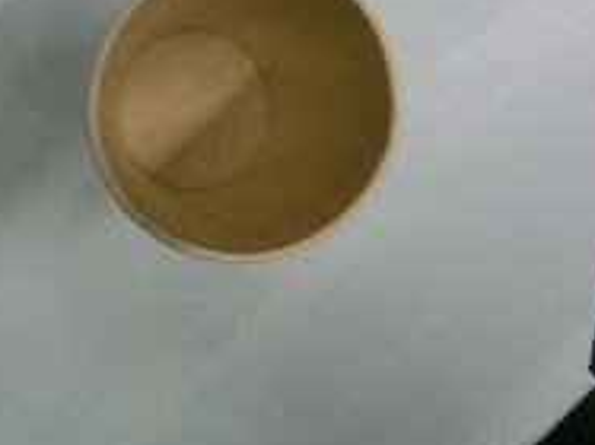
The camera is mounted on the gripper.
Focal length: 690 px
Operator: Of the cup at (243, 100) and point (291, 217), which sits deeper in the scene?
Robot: The cup at (243, 100).
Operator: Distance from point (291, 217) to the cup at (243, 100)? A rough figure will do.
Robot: 7 cm.
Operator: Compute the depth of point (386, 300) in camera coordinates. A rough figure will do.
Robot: 27 cm.
